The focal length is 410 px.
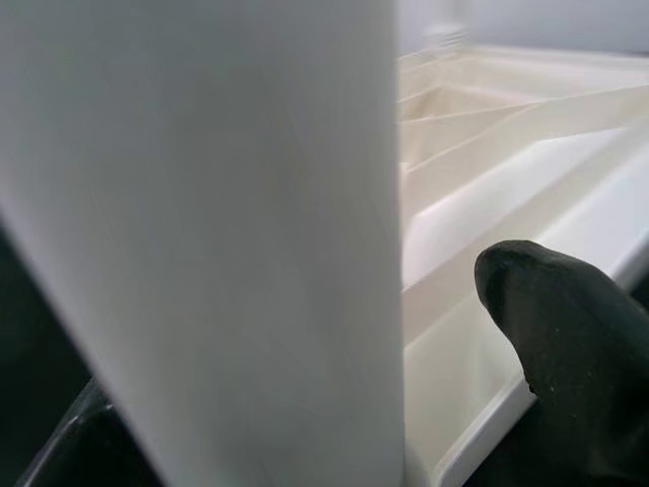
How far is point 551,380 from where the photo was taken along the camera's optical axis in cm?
7.2

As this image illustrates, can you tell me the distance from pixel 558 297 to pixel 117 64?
0.328ft

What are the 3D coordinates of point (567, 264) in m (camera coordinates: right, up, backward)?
(0.044, -0.005, -0.074)

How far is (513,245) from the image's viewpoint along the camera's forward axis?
89mm

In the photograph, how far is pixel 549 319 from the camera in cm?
7.4

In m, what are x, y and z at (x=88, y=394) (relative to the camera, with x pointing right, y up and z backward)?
(-0.038, -0.026, -0.067)

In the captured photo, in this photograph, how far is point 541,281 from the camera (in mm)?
77

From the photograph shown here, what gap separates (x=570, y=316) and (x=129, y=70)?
0.328ft

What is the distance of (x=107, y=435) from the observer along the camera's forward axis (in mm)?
63

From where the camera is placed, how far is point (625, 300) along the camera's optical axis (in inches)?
2.57

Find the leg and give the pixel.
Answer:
[224, 233]

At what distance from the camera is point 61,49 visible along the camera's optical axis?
8.9cm

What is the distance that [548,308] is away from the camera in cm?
7.4
